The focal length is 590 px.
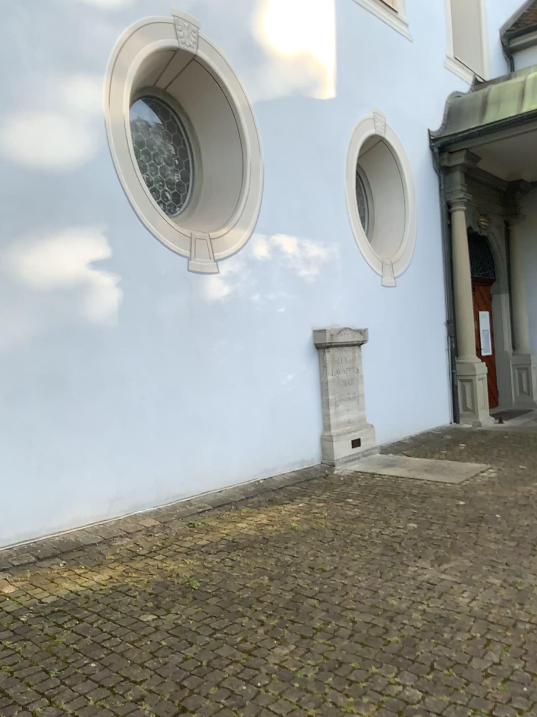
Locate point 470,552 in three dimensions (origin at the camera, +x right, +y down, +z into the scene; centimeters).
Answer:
(127, 125, 372)

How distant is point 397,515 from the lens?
15.1 feet

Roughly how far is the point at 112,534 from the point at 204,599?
4.65 feet

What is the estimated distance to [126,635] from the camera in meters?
2.81

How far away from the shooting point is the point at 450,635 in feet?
8.77

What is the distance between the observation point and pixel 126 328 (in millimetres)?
4996

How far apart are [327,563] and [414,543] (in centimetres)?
67

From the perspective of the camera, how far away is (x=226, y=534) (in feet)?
14.0

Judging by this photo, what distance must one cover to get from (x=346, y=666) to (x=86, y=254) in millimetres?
3526

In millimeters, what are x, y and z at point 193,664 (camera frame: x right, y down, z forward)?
(-314, 1324, 2518)

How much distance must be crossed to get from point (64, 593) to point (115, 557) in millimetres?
570

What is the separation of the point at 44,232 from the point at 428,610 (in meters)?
3.59

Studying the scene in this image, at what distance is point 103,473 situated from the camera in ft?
15.5

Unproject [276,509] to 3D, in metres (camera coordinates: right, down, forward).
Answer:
(0.08, 1.31, 4.92)

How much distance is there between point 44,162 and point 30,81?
58 centimetres

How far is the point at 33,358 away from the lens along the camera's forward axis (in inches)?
171

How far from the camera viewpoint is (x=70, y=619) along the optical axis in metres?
3.01

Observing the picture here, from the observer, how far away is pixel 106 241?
4.86m
